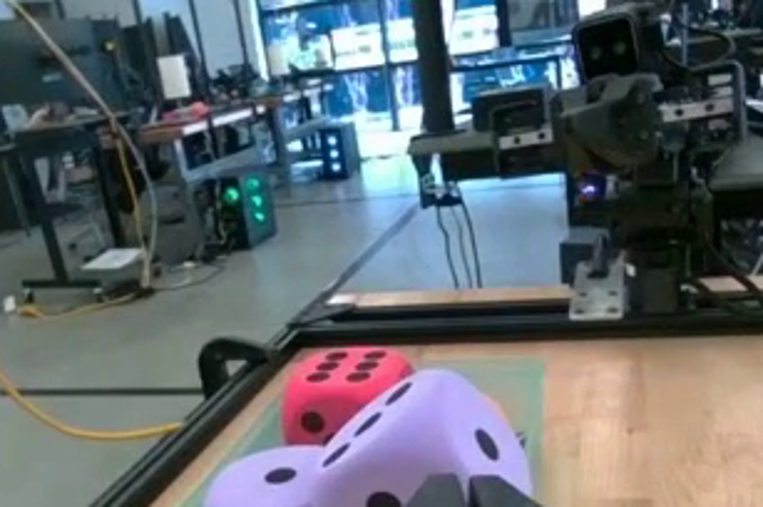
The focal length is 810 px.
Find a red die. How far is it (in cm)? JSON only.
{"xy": [344, 383], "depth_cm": 53.4}
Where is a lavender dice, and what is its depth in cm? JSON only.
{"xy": [418, 433], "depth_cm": 35.3}
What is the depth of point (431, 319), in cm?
85.5
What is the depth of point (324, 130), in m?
5.280
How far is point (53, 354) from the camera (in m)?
3.513
